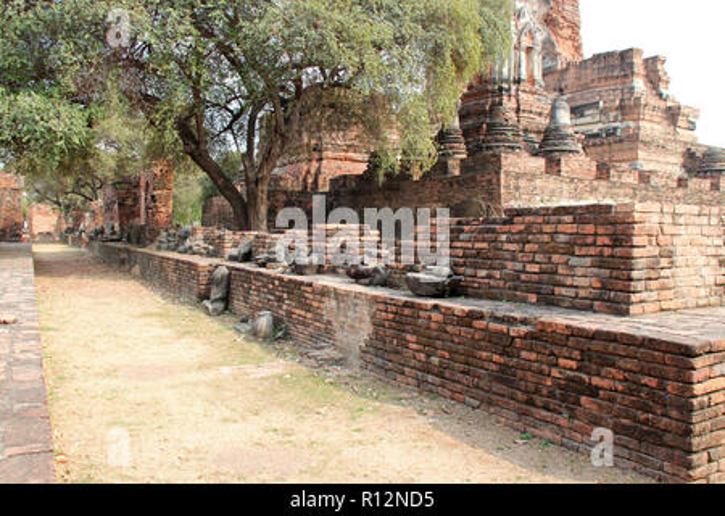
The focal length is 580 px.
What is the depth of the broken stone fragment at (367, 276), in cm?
506.8
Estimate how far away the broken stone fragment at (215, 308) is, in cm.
709.0
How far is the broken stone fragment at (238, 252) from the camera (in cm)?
791.0
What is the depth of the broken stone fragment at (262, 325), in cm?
563.7
